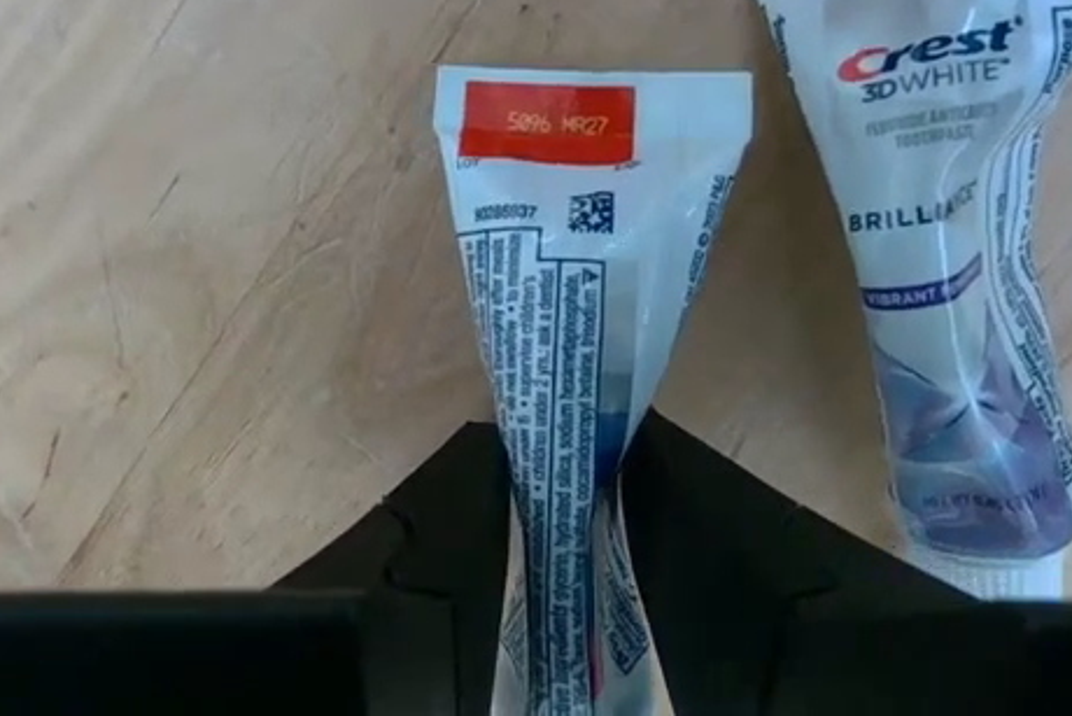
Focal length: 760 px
To get the white cap @ column 991, row 579 onto the tube @ column 593, row 157, is the required image direction down or up? up
quick one: does the tube @ column 593, row 157 move right or left to get to the white cap @ column 991, row 579? right
For a robot that picked up the white cap @ column 991, row 579, which way would it carry it to reach the red label @ column 537, row 122, left or right in the frame? left
is the red label @ column 537, row 122 down or up from the white cap @ column 991, row 579 in the photo? one word answer up
